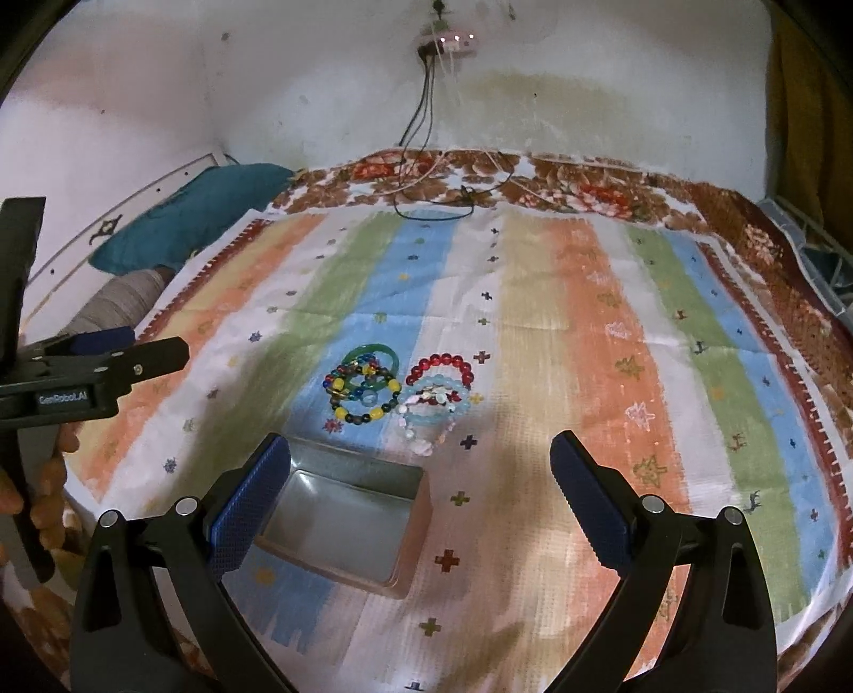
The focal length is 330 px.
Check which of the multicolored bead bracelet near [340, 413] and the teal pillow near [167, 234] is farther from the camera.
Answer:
the teal pillow
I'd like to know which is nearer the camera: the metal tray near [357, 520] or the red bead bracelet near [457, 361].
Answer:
the metal tray
